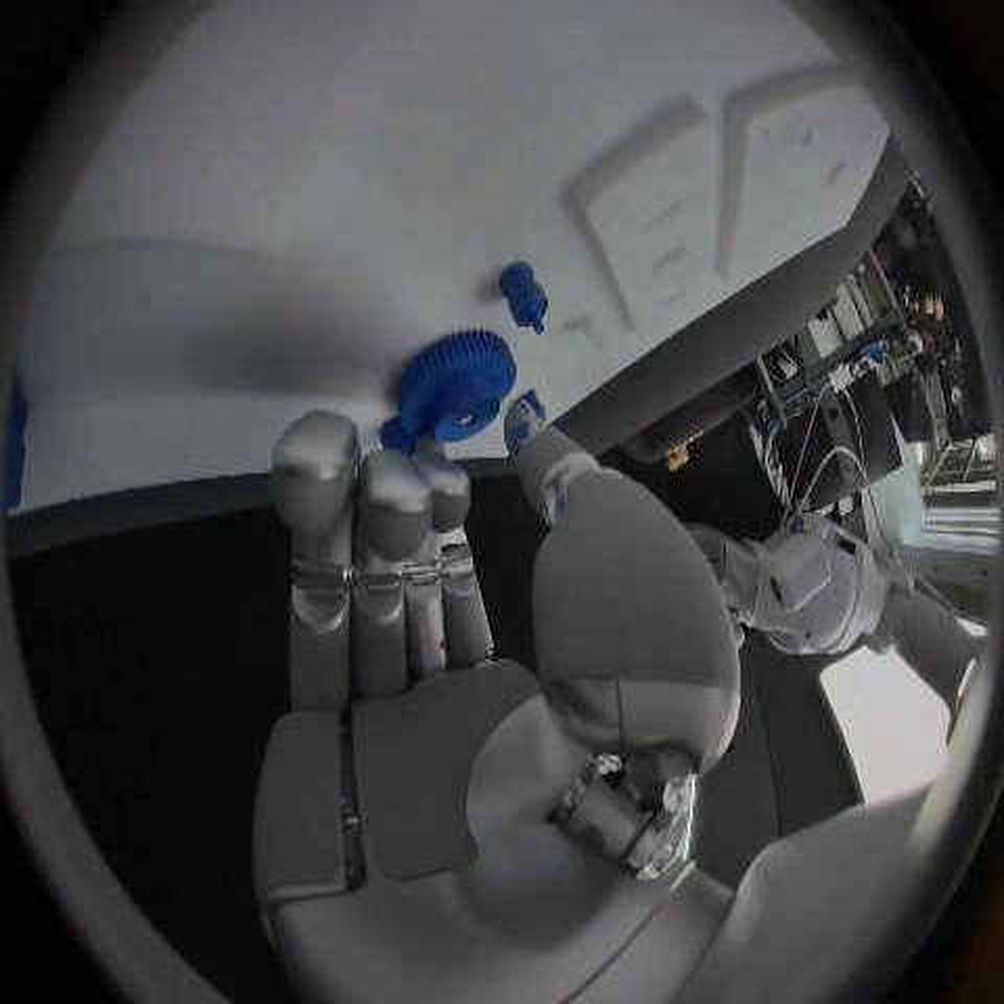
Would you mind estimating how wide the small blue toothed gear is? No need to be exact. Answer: Around 6 cm across.
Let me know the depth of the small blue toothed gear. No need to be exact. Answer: That's 12 cm.
